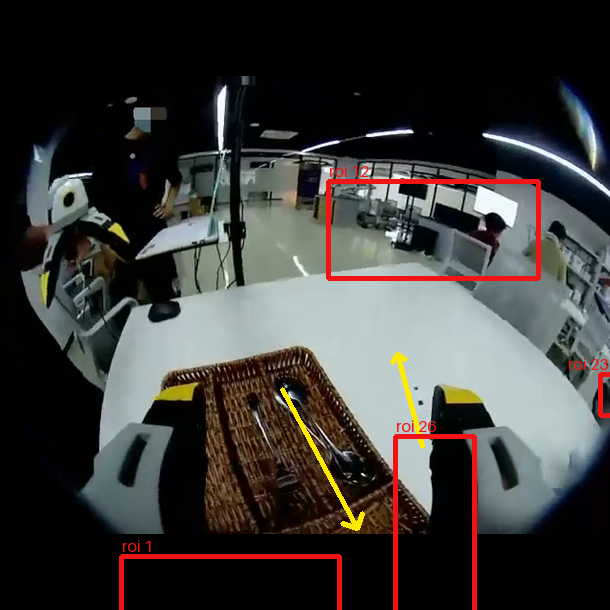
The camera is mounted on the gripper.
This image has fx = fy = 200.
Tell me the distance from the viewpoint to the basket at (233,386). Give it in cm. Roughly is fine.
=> Roughly 29 cm.
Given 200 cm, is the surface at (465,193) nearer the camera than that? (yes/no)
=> No.
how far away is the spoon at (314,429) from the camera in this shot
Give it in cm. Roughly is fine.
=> Roughly 24 cm.
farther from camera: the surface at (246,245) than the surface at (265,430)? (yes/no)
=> Yes.
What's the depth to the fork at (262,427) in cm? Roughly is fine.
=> Roughly 23 cm.
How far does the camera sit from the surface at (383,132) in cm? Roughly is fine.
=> Roughly 325 cm.
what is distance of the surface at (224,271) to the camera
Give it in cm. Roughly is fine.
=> Roughly 261 cm.
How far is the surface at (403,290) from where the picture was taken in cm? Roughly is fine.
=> Roughly 64 cm.
